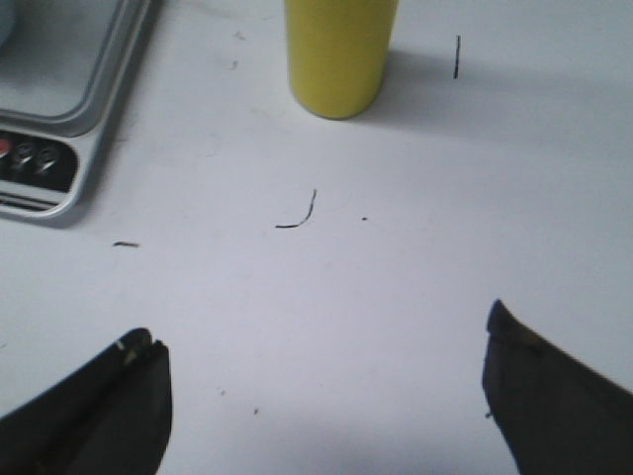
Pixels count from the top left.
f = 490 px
- If the gripper wants to line up with the scale seen at (71, 51), which way should it move laterally?
- Left.
- Would 80 mm of travel straight ahead put the fingertips short of the cup?
- Yes.
- For the cup, the stationary target, which direction must the scale seen at (71, 51) be moved horizontally in the image?
- Right.
- Would the gripper's fingertips pass the scale seen at (71, 51) on a forward move of 140 mm?
- No.
